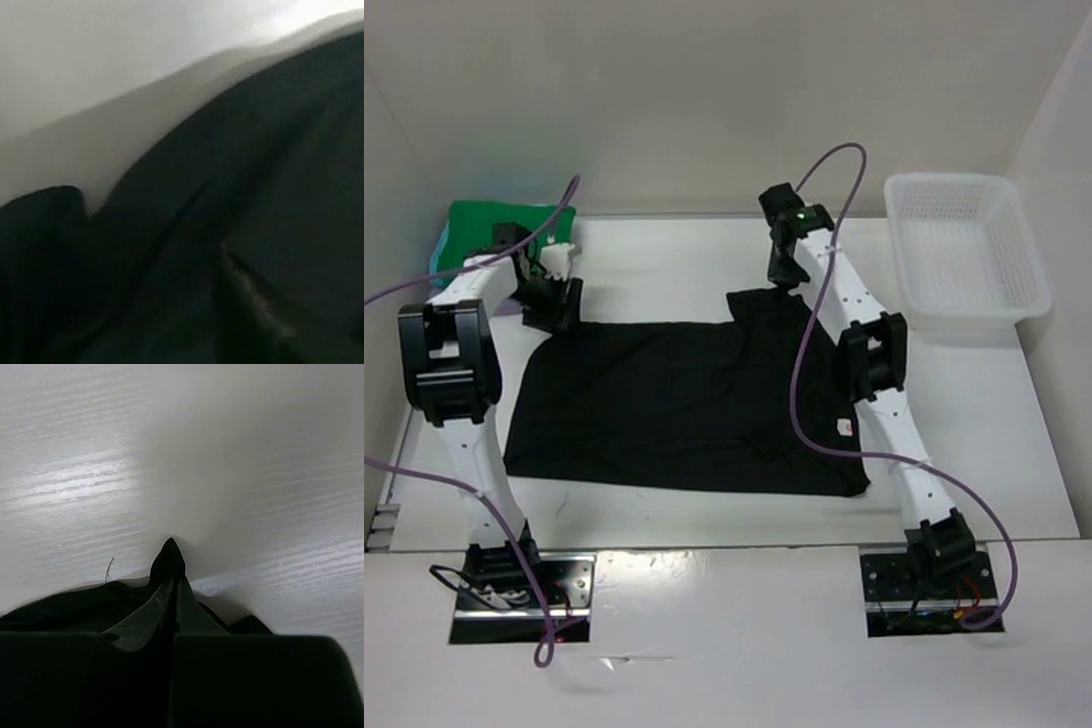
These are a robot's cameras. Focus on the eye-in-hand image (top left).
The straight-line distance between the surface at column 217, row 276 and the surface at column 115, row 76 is 2.0 in.
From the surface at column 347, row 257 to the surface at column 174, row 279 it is 2.0 in.
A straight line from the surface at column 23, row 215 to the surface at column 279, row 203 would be 2.6 in long.
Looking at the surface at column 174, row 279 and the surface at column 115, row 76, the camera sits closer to the surface at column 115, row 76.
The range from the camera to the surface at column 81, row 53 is 5.2 in.
